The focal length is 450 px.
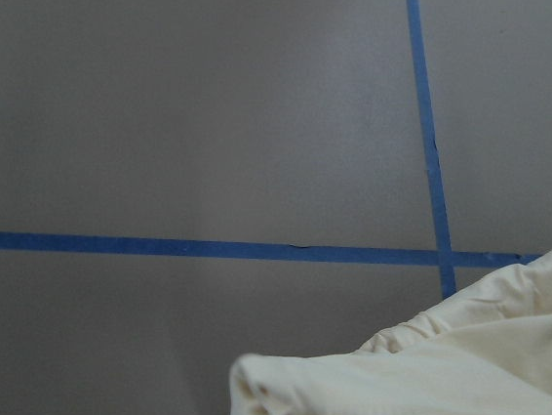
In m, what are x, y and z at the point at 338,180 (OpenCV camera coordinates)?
(0.042, -0.018, 0.303)

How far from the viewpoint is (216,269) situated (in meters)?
0.272

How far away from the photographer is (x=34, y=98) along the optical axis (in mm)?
289

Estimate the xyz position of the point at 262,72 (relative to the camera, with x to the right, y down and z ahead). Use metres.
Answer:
(-0.009, -0.095, 0.320)

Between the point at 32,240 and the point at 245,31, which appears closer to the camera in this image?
the point at 32,240

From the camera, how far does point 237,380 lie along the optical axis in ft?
0.723

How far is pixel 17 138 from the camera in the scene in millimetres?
279

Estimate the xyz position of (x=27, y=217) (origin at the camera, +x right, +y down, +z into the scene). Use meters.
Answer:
(-0.147, 0.006, 0.266)

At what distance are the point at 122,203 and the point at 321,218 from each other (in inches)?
4.92

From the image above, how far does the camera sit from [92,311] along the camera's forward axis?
0.836 ft

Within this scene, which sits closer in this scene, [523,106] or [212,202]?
[212,202]

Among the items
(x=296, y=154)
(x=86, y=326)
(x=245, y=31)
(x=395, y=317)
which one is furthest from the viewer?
(x=245, y=31)

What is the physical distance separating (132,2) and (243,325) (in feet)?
0.785

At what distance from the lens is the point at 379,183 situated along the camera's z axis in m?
0.307

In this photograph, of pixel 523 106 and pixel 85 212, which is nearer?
pixel 85 212

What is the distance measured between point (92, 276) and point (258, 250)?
0.099 metres

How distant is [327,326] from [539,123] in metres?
0.225

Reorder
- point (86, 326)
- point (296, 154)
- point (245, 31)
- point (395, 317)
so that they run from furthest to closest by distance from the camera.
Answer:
point (245, 31) > point (296, 154) > point (395, 317) > point (86, 326)

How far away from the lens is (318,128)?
313 mm

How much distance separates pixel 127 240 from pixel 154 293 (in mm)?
36

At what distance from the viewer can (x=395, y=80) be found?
33.5 cm

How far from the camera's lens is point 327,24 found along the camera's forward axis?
342mm

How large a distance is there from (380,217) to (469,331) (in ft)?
0.280
